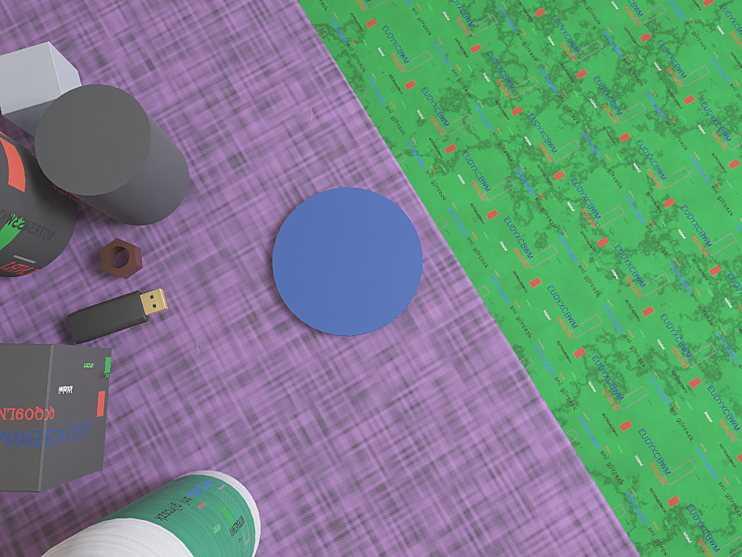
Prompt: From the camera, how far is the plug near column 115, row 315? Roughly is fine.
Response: 339mm

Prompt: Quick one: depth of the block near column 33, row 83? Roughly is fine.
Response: 331mm

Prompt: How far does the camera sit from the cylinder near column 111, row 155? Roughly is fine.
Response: 295mm

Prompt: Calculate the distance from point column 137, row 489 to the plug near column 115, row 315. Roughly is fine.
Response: 96mm

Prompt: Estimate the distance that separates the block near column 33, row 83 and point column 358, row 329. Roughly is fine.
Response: 221mm

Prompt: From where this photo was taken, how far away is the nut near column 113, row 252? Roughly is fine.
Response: 346mm

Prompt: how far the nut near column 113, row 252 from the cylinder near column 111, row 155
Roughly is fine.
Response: 71mm

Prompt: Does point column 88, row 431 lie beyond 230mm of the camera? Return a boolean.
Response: True

